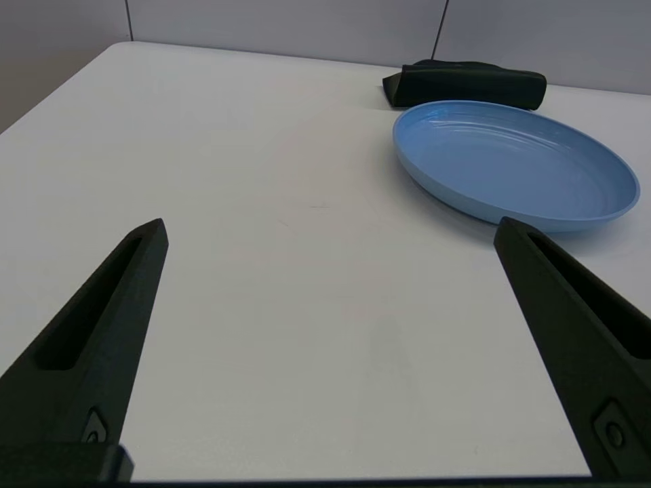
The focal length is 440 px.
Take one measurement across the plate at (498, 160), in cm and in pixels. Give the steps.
True span ≈ 19.2 cm
Edge pixels: (394, 141), (639, 195)
Span in pixels = √((639 - 394)² + (195 - 141)²) = 251 px
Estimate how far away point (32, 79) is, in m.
0.605
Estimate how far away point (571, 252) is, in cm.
31.6
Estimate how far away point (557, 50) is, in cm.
56.0
